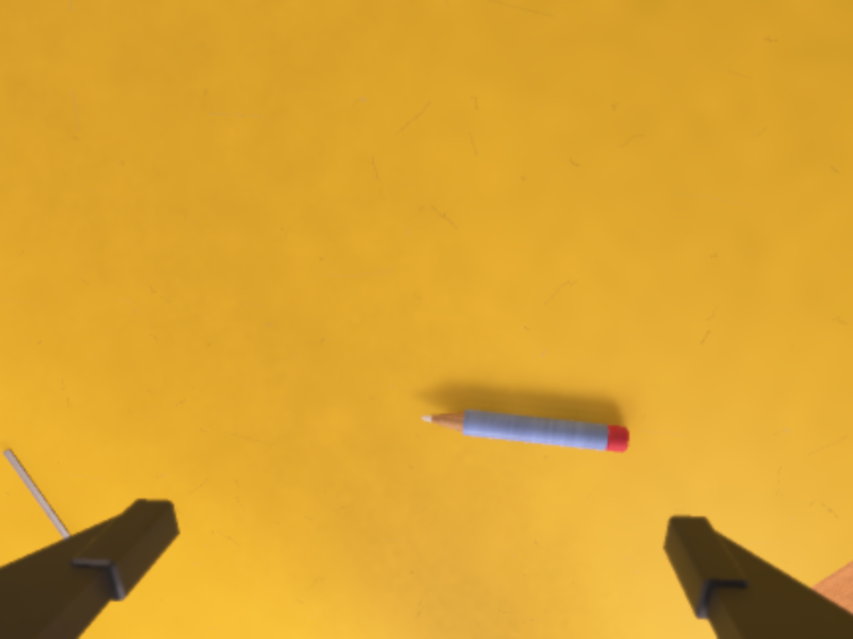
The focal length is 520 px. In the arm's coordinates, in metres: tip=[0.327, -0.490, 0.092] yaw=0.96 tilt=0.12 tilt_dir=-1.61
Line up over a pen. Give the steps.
Pen: at (535, 430)
Going straight down, the gripper lands at: (486, 318)
Error right in the picture ≈ 0.023 m
Error up in the picture ≈ -0.043 m
Picture right, in the arm's axes = (cos(yaw), sin(yaw)) = (cos(0.96), sin(0.96)) = (0.574, 0.819)
Picture up, in the arm's axes = (-sin(yaw), cos(yaw)) = (-0.819, 0.574)
Move = error right · picture right + error up · picture up = 0.023 · (0.574, 0.819) + (-0.043) · (-0.819, 0.574) = (0.048, -0.006) m
New position = tip + move = (0.327, -0.490) + (0.048, -0.006) = (0.375, -0.496) m
Distance to move = √(0.048² + (-0.006)²) = 0.048 m
Lined up already (within 0.02 m)? 0.048 ≥ 0.02, so no
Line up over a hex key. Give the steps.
Hex key: at (36, 493)
Going straight down, the gripper lands at: (486, 318)
Error right in the picture ≈ -0.233 m
Error up in the picture ≈ -0.112 m
Picture right, in the arm's axes = (cos(yaw), sin(yaw)) = (cos(0.96), sin(0.96)) = (0.574, 0.819)
Picture up, in the arm's axes = (-sin(yaw), cos(yaw)) = (-0.819, 0.574)
Move = error right · picture right + error up · picture up = -0.233 · (0.574, 0.819) + (-0.112) · (-0.819, 0.574) = (-0.042, -0.255) m
New position = tip + move = (0.327, -0.490) + (-0.042, -0.255) = (0.285, -0.745) m
Distance to move = √((-0.042)² + (-0.255)²) = 0.258 m
Lined up already (within 0.02 m)? 0.258 ≥ 0.02, so no
